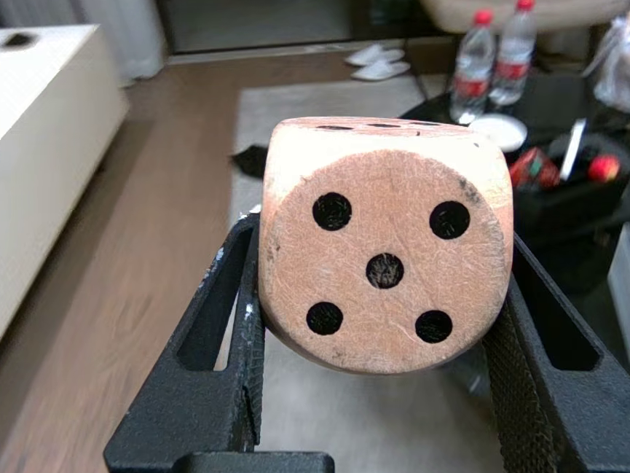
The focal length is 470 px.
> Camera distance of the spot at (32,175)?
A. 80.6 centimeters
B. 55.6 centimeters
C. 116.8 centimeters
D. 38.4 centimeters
C
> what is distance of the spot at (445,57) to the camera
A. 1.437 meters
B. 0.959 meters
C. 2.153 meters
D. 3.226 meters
C
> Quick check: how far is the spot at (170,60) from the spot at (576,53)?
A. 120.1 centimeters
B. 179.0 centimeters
B
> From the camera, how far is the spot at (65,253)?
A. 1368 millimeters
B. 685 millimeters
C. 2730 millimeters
A
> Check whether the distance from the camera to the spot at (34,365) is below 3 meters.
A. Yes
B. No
A
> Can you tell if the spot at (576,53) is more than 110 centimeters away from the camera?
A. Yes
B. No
A
